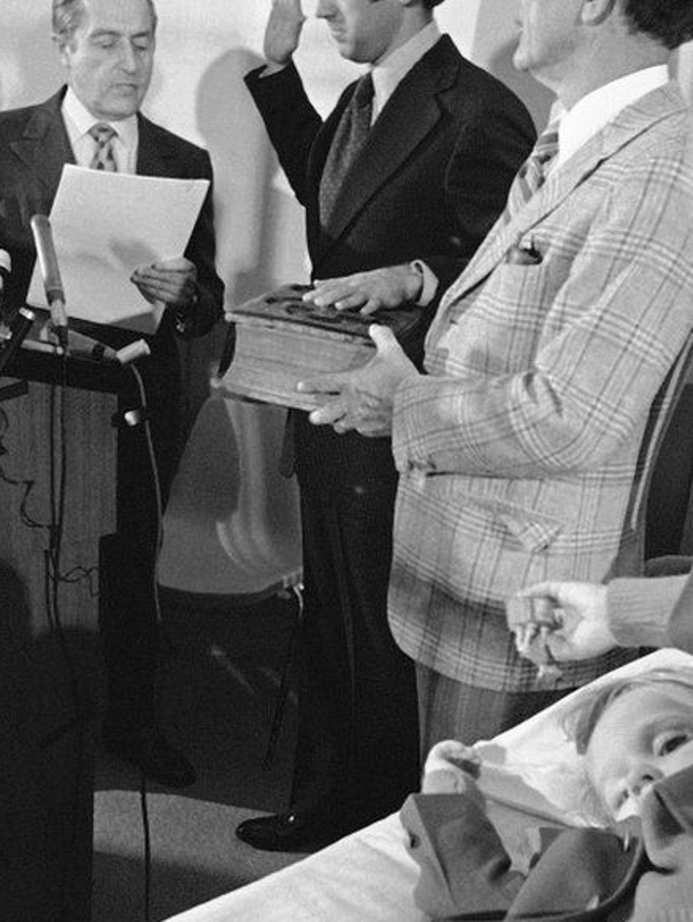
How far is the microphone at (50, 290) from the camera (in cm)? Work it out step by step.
Edge pixels: (37, 214), (64, 349)
Physical span across the line of sight ≈ 18.2 cm
Span in the image = √((64 − 37)² + (349 − 214)²) = 138 px
Focal length ≈ 1330 px
Depth = focal length × physical span / span in the image = 1330 × 18.2 / 138 = 175.4 cm
